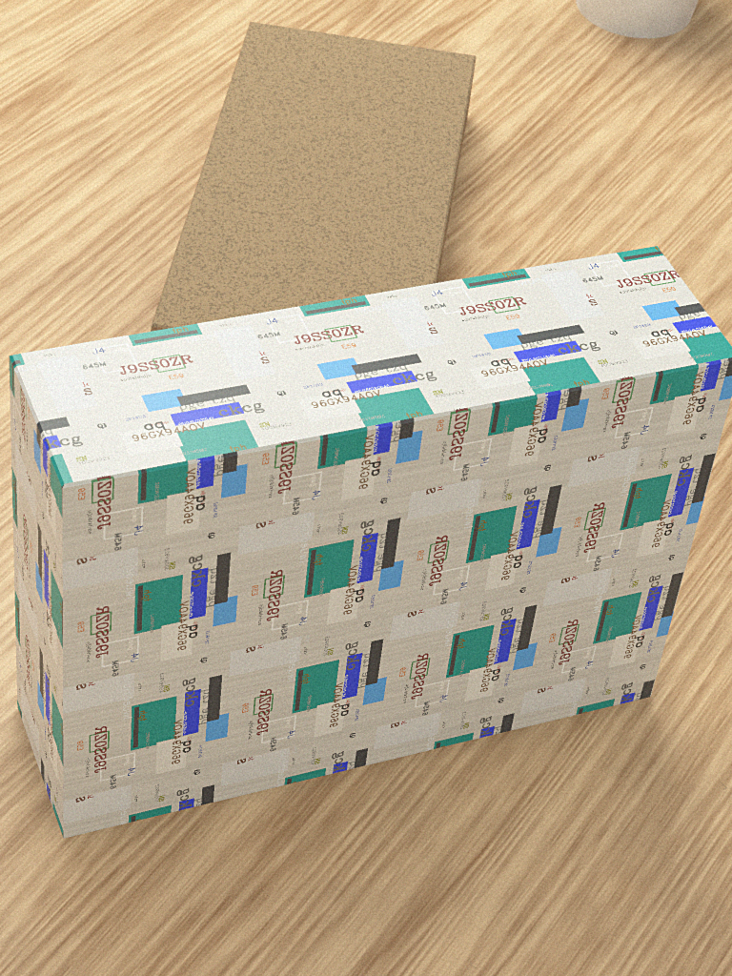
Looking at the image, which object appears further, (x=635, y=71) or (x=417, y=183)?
(x=635, y=71)

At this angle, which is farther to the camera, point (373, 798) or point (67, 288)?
point (67, 288)

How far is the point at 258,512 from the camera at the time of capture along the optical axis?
0.636 metres

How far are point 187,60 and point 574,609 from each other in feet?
1.378

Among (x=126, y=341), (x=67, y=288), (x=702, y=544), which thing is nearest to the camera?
(x=126, y=341)

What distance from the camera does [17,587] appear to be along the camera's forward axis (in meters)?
0.699

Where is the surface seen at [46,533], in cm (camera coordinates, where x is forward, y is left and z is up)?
(63.6, 9.1, -1.3)

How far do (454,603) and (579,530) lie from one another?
0.045 metres

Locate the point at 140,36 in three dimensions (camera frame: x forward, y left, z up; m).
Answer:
(1.046, 0.105, 0.211)

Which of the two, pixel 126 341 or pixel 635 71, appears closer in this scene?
pixel 126 341

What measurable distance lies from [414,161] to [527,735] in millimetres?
286

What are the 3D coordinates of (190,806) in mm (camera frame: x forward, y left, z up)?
(719, 57, -102)

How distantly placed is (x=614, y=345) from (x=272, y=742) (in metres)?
0.168

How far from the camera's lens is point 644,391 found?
2.171ft

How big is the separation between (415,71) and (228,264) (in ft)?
0.542

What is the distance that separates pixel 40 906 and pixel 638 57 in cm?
56.0

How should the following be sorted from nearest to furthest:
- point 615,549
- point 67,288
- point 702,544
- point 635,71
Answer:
point 615,549, point 702,544, point 67,288, point 635,71

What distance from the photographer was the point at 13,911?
68.6 centimetres

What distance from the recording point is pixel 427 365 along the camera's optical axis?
0.652 meters

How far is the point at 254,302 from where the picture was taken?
0.858 metres

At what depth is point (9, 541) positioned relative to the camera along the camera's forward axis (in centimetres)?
80.0

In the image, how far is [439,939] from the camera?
692mm

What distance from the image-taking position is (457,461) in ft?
2.141
